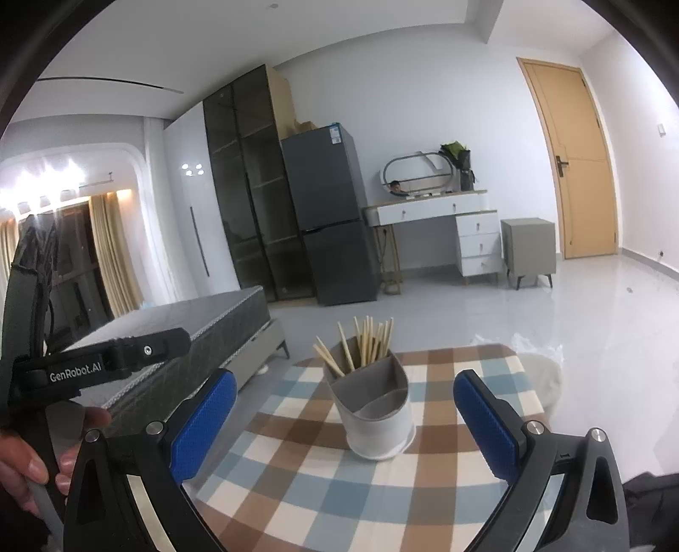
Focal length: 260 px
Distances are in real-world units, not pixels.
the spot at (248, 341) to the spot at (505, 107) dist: 2.75 m
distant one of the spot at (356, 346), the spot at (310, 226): The spot at (310, 226)
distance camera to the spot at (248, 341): 1.14 m
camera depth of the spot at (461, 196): 1.64 m
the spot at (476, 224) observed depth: 1.68 m
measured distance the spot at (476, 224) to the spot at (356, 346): 1.70 m
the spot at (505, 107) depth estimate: 1.59 m
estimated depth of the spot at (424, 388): 0.49 m
